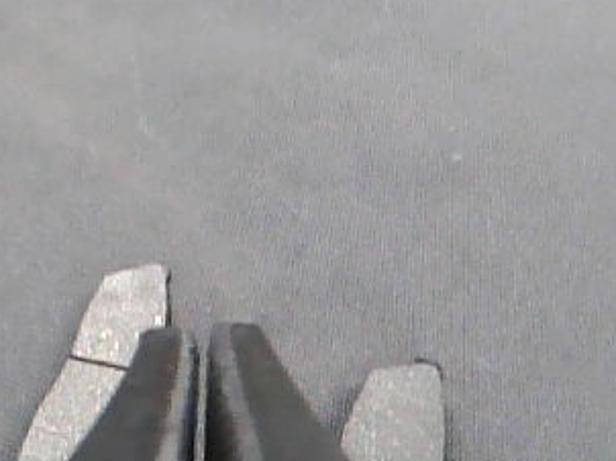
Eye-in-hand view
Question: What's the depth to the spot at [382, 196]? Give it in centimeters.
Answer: ~43.6 cm.

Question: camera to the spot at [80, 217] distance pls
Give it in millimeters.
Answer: ~423 mm.

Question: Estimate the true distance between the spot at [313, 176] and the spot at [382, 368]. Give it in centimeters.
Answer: ~10.1 cm.

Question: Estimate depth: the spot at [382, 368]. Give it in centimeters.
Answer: ~37.8 cm.

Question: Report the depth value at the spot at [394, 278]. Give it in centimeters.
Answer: ~40.7 cm.

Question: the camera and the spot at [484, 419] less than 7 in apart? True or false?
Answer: False.

